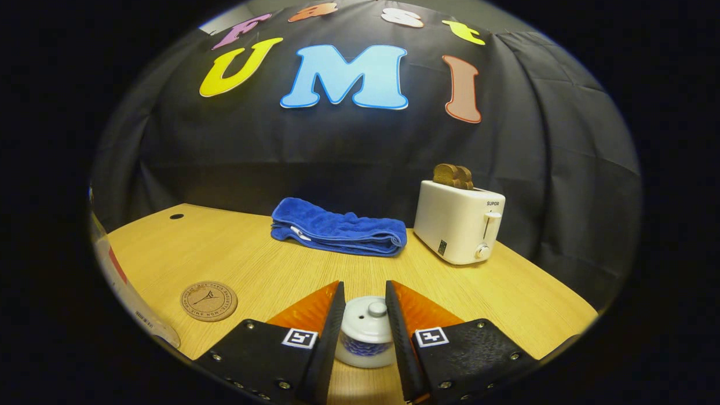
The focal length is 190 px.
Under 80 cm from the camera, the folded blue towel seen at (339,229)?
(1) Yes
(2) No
(1) Yes
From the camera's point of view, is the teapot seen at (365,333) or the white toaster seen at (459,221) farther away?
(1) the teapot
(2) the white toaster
(2) the white toaster
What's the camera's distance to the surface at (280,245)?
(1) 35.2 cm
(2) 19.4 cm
(1) 35.2 cm
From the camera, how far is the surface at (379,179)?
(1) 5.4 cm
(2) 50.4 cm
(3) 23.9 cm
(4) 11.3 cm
(2) 50.4 cm
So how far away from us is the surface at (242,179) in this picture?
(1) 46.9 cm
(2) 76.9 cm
(1) 46.9 cm
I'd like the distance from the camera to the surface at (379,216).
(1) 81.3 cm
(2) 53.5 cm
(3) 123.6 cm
(2) 53.5 cm
